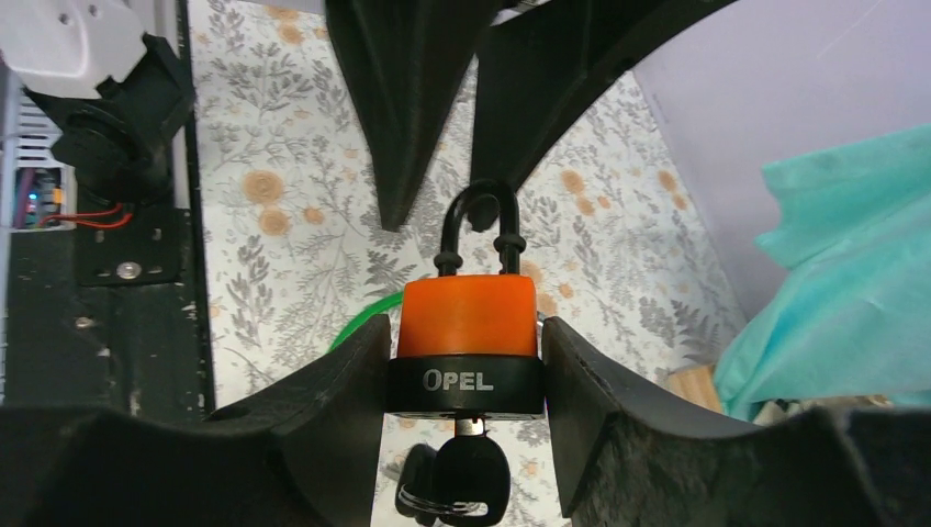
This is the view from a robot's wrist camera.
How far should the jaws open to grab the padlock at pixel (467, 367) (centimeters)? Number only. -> 4.1
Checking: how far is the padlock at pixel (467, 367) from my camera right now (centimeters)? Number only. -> 13.2
